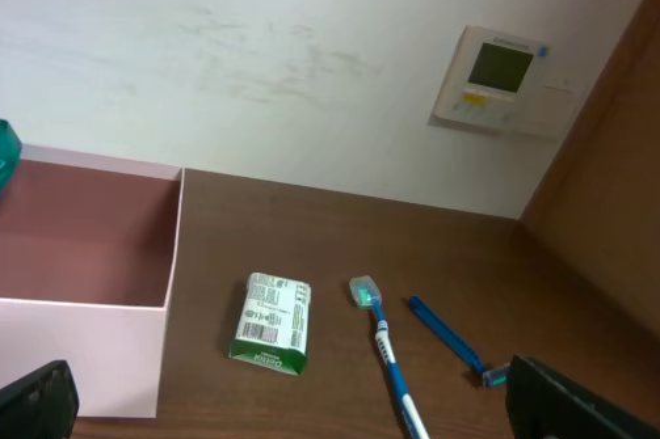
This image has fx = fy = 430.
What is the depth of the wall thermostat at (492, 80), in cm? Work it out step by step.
Real size ≈ 12.4 cm
Edges: (481, 126), (504, 35)
Apparent size = sqrt((504 - 481)^2 + (126 - 35)^2) = 94 px
Depth = focal length * real size / apparent size = 430 * 12.4 / 94 = 56.7 cm
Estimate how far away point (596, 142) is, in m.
0.616
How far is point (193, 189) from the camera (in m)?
0.560
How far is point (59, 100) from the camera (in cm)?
54.9
